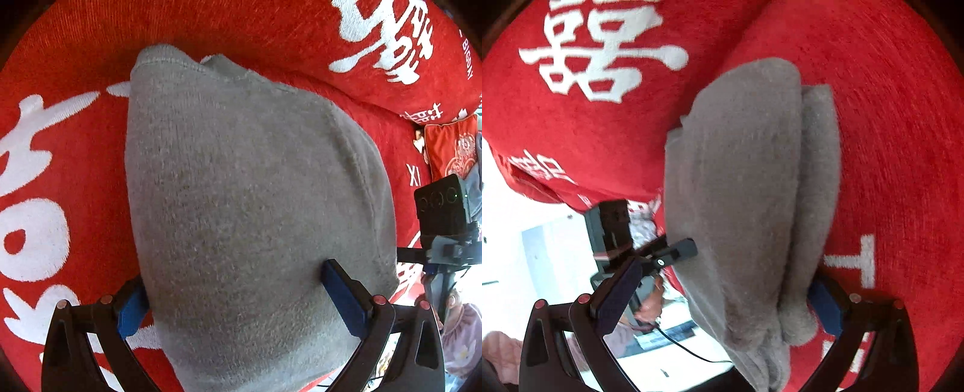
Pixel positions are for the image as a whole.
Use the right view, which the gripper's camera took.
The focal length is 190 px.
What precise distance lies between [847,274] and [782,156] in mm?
68

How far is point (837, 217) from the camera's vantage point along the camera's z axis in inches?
3.02

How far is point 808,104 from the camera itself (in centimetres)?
7.3

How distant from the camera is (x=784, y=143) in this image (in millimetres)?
81

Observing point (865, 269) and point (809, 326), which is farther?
point (809, 326)

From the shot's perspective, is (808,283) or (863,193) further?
(808,283)

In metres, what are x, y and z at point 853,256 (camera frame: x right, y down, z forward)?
(0.065, 0.025, 0.069)

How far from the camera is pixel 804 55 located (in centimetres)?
7.0

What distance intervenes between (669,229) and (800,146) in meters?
0.191

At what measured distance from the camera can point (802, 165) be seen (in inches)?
3.17

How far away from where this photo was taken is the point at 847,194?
2.75 inches

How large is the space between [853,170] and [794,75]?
0.172 feet

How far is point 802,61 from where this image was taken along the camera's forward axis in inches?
2.85

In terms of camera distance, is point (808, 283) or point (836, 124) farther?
point (808, 283)

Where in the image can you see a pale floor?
(527, 226)

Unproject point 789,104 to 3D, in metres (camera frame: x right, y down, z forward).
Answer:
(0.033, -0.046, 0.073)

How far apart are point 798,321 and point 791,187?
7.9 centimetres

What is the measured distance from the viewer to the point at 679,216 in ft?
0.680
